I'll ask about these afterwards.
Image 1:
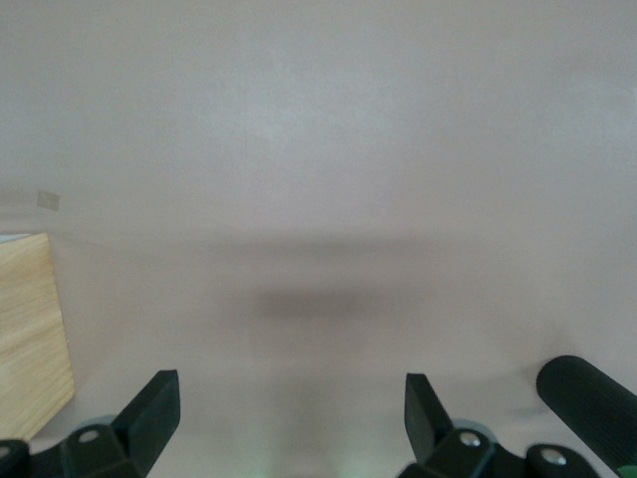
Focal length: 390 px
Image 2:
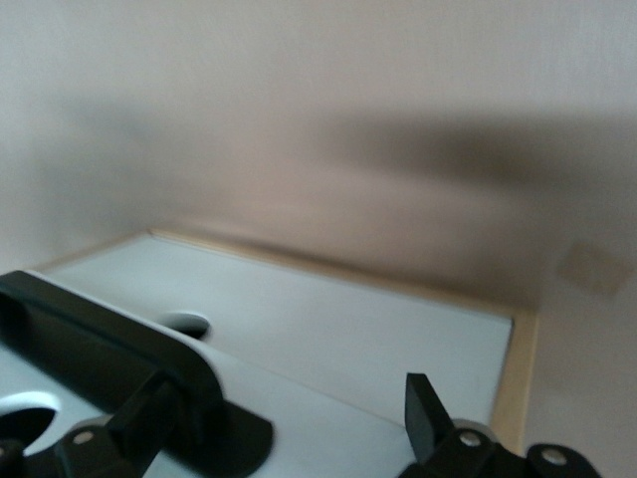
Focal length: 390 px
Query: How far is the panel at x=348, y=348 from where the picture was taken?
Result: ~21.3 cm
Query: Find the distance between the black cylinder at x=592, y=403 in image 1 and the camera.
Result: ~50.5 cm
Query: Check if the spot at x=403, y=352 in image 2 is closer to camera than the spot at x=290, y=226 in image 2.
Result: yes
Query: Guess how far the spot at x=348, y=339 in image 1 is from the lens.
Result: ~59.0 cm
